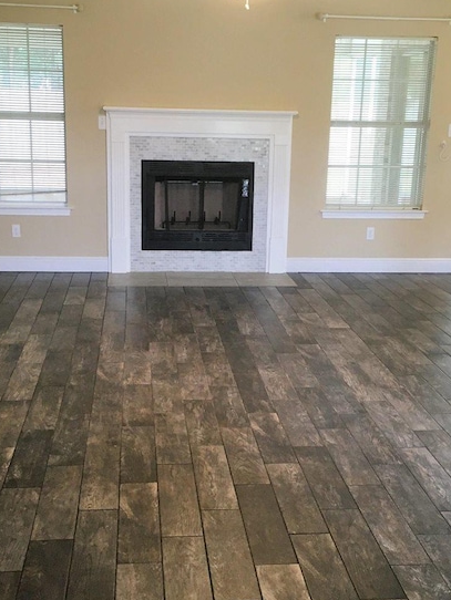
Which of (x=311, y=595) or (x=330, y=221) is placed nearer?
(x=311, y=595)

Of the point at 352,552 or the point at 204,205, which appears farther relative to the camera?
the point at 204,205

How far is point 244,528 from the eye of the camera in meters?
2.55

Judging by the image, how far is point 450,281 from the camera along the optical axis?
663 cm

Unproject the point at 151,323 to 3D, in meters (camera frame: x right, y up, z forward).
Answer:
(-0.53, -0.17, 5.04)

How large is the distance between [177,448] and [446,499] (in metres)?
1.15

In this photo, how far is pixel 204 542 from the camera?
2450mm

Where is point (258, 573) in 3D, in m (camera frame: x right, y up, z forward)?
(0.11, -0.89, 2.28)

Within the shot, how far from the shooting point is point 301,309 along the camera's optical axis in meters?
5.55

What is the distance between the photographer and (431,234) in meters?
6.91

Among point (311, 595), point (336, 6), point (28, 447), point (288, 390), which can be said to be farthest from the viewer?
point (336, 6)

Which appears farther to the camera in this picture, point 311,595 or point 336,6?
point 336,6

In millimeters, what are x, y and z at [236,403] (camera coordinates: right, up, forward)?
(58, -539, 3678)

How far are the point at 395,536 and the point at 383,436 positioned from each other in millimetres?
856

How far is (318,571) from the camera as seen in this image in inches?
90.8

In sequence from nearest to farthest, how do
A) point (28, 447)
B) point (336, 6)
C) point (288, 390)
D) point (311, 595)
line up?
point (311, 595), point (28, 447), point (288, 390), point (336, 6)

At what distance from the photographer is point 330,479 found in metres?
2.92

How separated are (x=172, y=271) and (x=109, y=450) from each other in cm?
365

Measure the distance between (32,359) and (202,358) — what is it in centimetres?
102

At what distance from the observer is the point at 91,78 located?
6236 millimetres

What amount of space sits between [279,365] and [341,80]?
3.37 metres

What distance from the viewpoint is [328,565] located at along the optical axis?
2344 millimetres

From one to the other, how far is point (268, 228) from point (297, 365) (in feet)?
8.72
